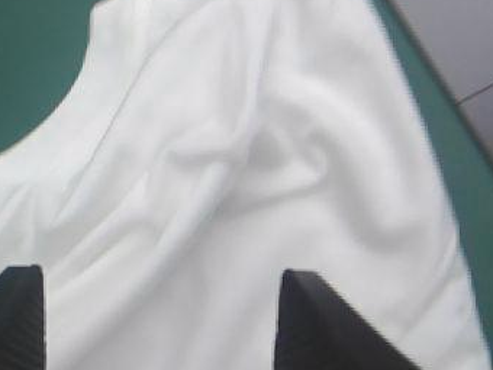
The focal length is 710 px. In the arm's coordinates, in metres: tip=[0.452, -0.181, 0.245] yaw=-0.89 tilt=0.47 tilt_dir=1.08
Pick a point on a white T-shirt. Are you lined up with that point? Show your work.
White T-shirt: at (235, 141)
Where the gripper would land: (235, 242)
Offset right in the image: about 0.000 m
Offset up in the image: about 0.041 m
Image right, in the arm's axes = (cos(yaw), sin(yaw)) = (cos(-0.89), sin(-0.89)) = (0.629, -0.777)
Image up, in the arm's axes = (-sin(yaw), cos(yaw)) = (0.777, 0.629)
Move = offset right * image right + offset up * image up = 0.000 * (0.629, -0.777) + 0.041 * (0.777, 0.629) = (0.032, 0.026) m
Target = tip + move = (0.452, -0.181) + (0.032, 0.026) = (0.484, -0.155) m
Length of the move = sqrt(0.032^2 + 0.026^2) = 0.041 m
Lined up (within 0.02 m)? 0.041 >= 0.02, so no
